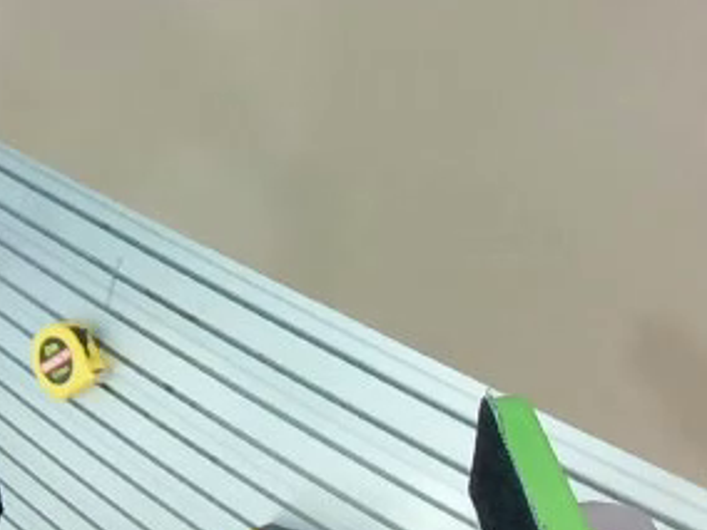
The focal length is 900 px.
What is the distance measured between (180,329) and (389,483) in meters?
0.192

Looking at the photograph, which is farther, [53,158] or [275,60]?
[53,158]

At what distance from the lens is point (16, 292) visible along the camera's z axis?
2.424 feet

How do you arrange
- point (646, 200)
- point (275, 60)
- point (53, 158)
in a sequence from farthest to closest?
point (53, 158), point (275, 60), point (646, 200)

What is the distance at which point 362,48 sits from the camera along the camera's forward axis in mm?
415

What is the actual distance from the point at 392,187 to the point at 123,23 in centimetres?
18.6

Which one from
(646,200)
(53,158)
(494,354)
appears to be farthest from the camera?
(53,158)

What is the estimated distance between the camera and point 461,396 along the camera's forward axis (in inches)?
22.01

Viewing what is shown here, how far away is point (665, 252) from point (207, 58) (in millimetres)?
247

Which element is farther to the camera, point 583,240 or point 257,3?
point 257,3

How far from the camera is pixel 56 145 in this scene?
512mm

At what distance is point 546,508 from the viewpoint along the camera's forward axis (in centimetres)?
11.6

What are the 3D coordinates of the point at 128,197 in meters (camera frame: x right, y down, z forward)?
(-0.125, -0.037, 0.491)

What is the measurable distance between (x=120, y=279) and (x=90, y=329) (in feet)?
0.180

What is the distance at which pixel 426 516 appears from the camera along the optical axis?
1.898ft

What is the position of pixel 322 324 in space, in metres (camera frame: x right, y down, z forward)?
(-0.020, 0.040, 0.601)

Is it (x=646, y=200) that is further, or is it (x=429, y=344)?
(x=429, y=344)

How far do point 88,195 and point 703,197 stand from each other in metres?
0.485

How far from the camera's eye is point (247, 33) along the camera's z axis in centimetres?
44.2

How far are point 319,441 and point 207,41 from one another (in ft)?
0.949

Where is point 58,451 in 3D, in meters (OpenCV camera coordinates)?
(-0.247, 0.164, 0.735)

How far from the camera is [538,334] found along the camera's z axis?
0.392m

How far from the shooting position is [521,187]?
388mm
